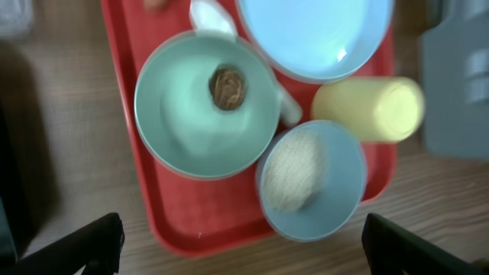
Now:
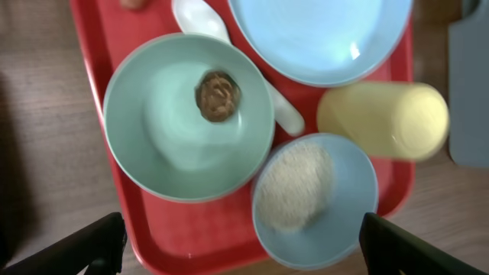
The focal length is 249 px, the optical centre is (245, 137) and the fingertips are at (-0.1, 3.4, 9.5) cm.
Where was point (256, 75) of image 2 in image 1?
[262, 71]
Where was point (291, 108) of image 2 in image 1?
[290, 101]
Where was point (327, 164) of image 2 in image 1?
[322, 149]
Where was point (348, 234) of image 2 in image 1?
[341, 211]
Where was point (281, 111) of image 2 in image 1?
[282, 103]
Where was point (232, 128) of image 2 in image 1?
[240, 117]
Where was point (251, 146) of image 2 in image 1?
[258, 132]
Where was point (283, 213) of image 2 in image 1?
[284, 194]
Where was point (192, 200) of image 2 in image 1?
[205, 177]
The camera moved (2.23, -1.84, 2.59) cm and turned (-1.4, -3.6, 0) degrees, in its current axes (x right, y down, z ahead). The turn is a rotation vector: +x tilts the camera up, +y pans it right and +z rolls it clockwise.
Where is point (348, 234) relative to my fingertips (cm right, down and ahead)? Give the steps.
Same point in image 1: (341, 211)
Lens distortion: small
With the camera's turn undone = (341, 211) rotated by (1.4, 3.6, 0) degrees = (359, 206)
Disparity in y = 206 - 234 = -28 px
Pixels from centre = 206 - 137 = 69 px
Depth = (focal length × move down - pixels from centre × move ahead) / disparity = (249 × (-1.84) - 69 × 2.59) / (-28) = (-458.16 - 178.71) / (-28) = -636.87 / (-28) = 22.7 cm
Right of the camera = (x - centre x) × depth / focal length = (348 - 245) × 22.7 / 249 = 9.4 cm
Down from the camera = (y - centre y) × depth / focal length = (234 - 137) × 22.7 / 249 = 8.8 cm
From the fingertips = (right, down, depth) - fingertips = (9.4, 8.8, 22.7) - (-0.1, 3.4, 9.5) = (9.5, 5.4, 13.2) cm
Would the fingertips close on that exact spot? no
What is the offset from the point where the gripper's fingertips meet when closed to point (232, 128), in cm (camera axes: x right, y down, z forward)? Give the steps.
Same point in image 1: (240, 117)
Lens distortion: small
With the camera's turn undone = (240, 117) rotated by (1.4, 3.6, 0) degrees = (256, 111)
Disparity in x = 256 - 232 = 24 px
Pixels from centre = 256 - 245 = 11 px
Depth = (focal length × move right - pixels from centre × move ahead) / disparity = (249 × 2.23 - 11 × 2.59) / 24 = (555.27 - 28.49) / 24 = 526.78 / 24 = 21.9 cm
Right of the camera = (x - centre x) × depth / focal length = (232 - 245) × 21.9 / 249 = -1.1 cm
Down from the camera = (y - centre y) × depth / focal length = (128 - 137) × 21.9 / 249 = -0.8 cm
From the fingertips = (right, down, depth) - fingertips = (-1.1, -0.8, 21.9) - (-0.1, 3.4, 9.5) = (-1.0, -4.2, 12.4) cm
Would the fingertips close on that exact spot? no
